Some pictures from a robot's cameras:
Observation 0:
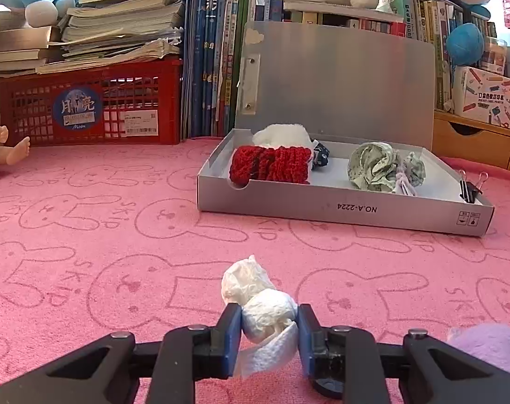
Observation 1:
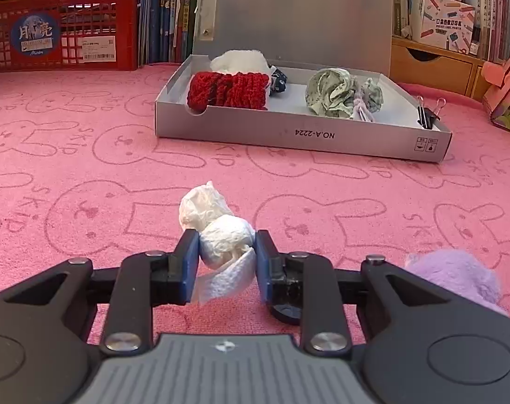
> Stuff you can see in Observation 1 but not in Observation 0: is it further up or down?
down
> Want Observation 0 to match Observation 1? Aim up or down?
down
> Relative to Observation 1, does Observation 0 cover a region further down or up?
up
